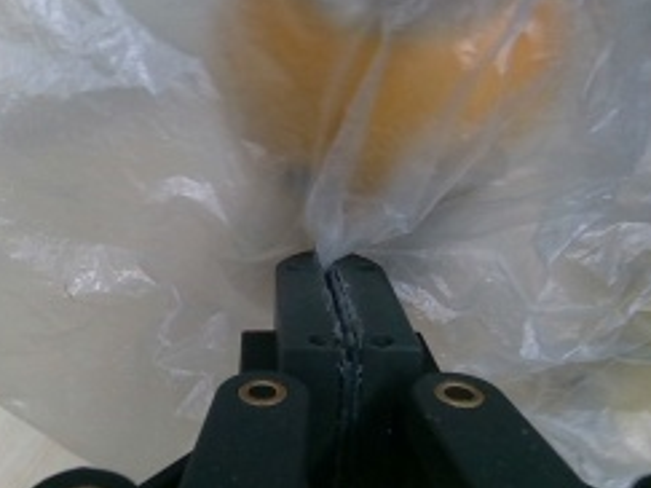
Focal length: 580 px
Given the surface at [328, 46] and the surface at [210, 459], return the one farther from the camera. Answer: surface at [328, 46]
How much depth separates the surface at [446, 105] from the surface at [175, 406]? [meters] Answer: 0.041
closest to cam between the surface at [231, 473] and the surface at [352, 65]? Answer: surface at [231, 473]
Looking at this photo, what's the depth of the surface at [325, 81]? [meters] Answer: 0.155
